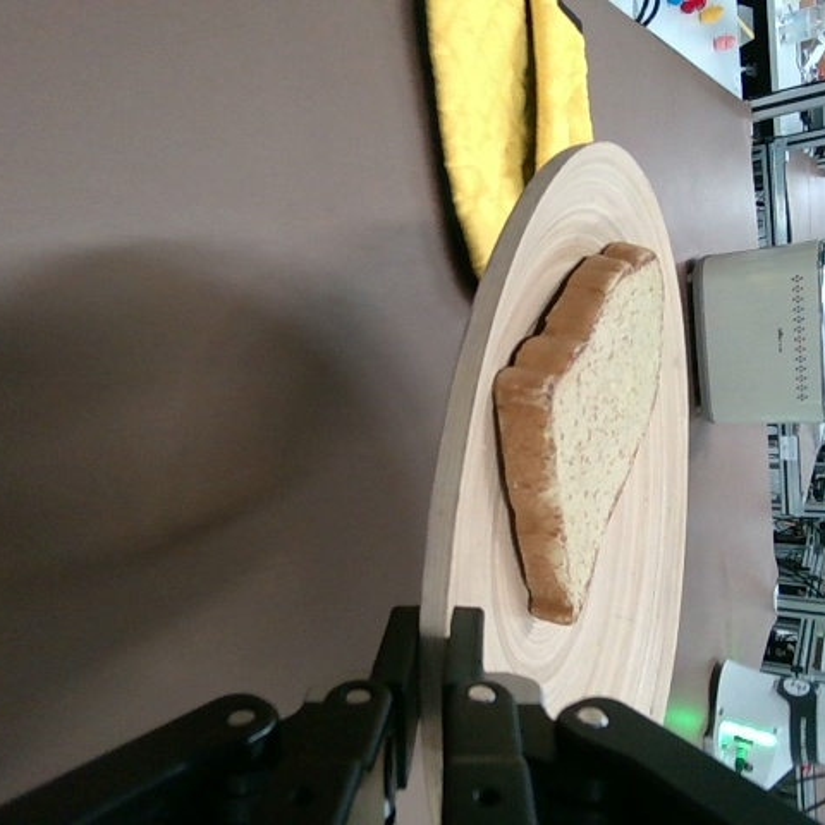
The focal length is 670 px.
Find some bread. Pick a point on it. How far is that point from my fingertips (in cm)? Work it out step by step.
Where the fingertips would meet: at (434, 671), depth: about 16.4 cm
Bread: at (576, 394), depth: about 22.1 cm
Forward = object depth - fingertip depth = 22.1 - 16.4 = 5.7 cm
Right of the fingertips: about 4.4 cm
Down from the fingertips: about -7.1 cm
Total distance = sqrt(forward^2 + right^2 + down^2) = sqrt(5.7^2 + 4.4^2 + (-7.1)^2) = 10.1 cm
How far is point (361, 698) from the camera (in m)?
0.12
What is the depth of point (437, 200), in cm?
41.7
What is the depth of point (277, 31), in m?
0.31
